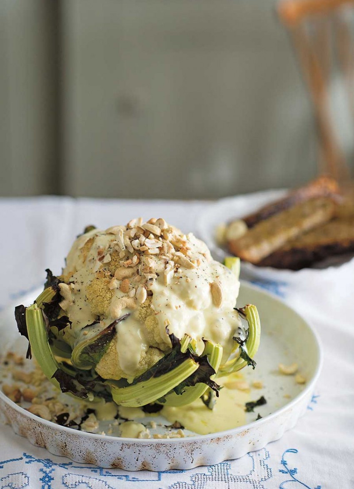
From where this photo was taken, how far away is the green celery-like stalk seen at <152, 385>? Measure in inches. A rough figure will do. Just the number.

27

